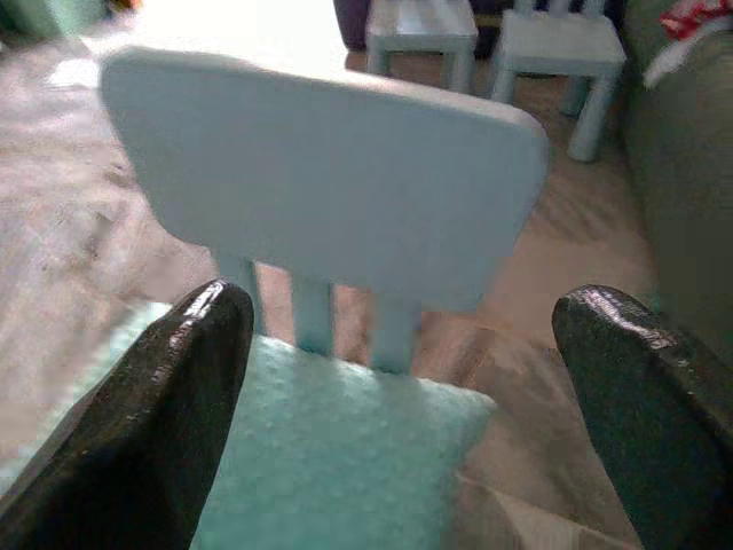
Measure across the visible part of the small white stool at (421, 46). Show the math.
Actual size ≈ 28.1 cm
Endpoints: (368, 46), (474, 46)
Size in the image = 474 − 368 = 106 px
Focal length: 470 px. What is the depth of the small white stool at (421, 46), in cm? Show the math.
Distance = focal length × actual size / size in the image = 470 × 28.1 / 106 = 124.6 cm
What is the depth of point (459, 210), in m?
0.328
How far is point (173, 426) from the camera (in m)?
0.065
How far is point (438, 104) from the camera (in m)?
0.285
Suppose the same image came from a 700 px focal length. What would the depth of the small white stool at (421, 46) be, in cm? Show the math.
Distance = focal length × actual size / size in the image = 700 × 28.1 / 106 = 185.6 cm
